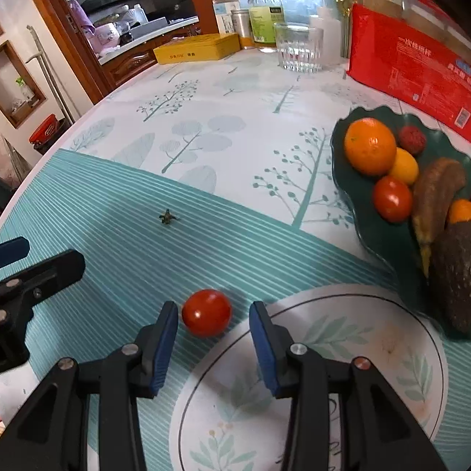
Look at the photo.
What's the camera depth reading for the red cherry tomato at pixel (207, 312)? Roughly is fine. 0.11 m.
What's the camera depth reading for the small green tomato stem at pixel (169, 217)? Roughly is fine. 0.17 m.
What's the camera depth reading for the dark green leaf-shaped plate at pixel (390, 240)? Roughly is fine. 0.11 m.
Does the red cherry tomato at pixel (207, 312) fit in 0.062 m of space side to side? Yes or no? Yes.
